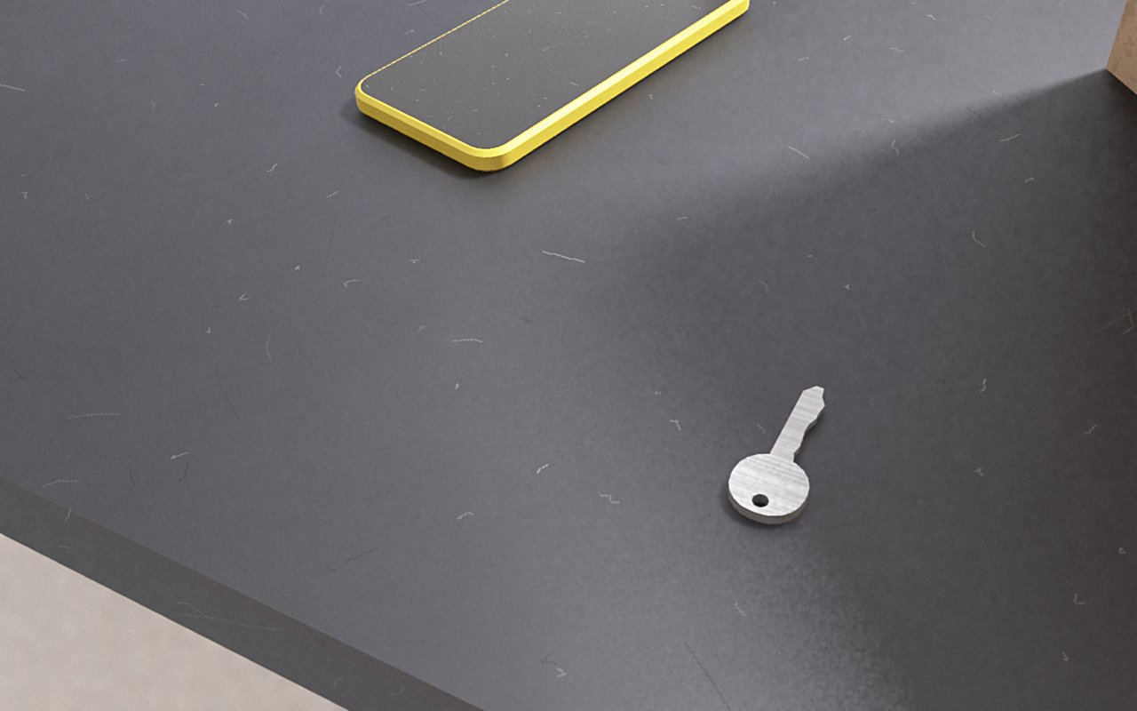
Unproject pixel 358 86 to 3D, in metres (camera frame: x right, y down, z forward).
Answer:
(-0.072, -0.092, 0.399)

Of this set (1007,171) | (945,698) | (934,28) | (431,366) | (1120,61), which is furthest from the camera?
(934,28)

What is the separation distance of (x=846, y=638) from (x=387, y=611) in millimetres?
98

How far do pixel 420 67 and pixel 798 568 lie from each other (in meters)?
0.233

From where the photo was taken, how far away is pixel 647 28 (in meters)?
0.418

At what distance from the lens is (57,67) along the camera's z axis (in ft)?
1.420

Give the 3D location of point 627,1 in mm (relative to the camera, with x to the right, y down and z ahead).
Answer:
(22, -132, 434)

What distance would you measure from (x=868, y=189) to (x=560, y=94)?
0.107 metres

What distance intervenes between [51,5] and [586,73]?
0.231m

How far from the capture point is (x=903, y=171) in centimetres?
36.3

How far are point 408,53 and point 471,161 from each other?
0.270 ft

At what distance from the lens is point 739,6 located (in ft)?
1.424

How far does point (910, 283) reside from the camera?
0.325 metres

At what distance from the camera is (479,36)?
41.9 centimetres

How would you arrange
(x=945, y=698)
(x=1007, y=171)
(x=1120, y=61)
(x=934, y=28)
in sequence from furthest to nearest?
(x=934, y=28), (x=1120, y=61), (x=1007, y=171), (x=945, y=698)

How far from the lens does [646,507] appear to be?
0.891 ft

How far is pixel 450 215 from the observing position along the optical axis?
0.356 metres

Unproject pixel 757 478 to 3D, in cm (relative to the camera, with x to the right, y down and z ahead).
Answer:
(4.4, 2.9, 27.2)

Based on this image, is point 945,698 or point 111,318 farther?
point 111,318

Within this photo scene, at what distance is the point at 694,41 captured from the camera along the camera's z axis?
421 mm

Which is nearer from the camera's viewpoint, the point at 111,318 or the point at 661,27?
the point at 111,318

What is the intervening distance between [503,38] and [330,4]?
86 mm

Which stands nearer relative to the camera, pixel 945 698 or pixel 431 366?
pixel 945 698
